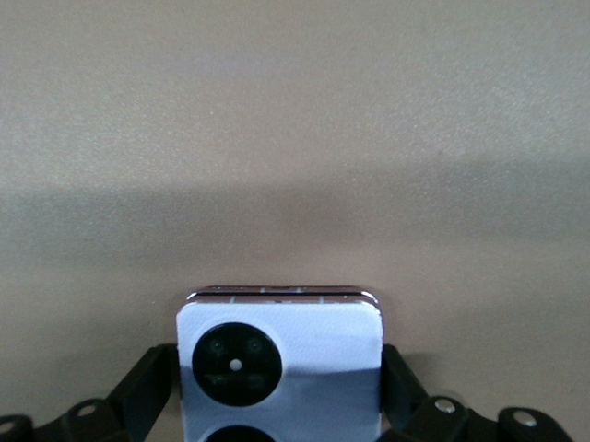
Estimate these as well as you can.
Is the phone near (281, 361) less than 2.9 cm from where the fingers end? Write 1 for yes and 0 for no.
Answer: 0
